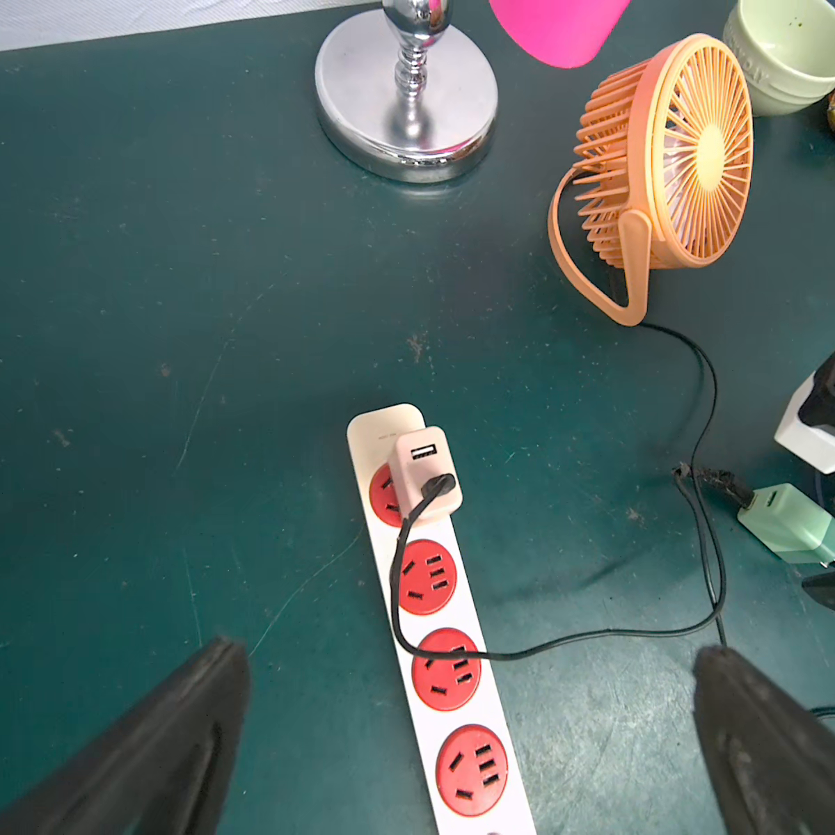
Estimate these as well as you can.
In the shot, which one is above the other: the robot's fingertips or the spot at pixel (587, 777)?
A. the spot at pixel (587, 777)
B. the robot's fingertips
B. the robot's fingertips
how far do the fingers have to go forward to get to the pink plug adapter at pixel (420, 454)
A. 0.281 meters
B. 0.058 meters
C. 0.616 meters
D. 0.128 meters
D. 0.128 meters
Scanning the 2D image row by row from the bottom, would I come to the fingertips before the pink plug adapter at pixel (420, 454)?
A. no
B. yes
B. yes
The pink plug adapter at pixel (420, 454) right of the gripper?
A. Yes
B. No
B. No
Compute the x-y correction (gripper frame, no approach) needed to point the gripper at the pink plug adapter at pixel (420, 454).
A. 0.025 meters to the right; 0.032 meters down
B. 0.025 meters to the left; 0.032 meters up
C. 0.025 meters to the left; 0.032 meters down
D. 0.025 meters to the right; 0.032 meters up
C. 0.025 meters to the left; 0.032 meters down
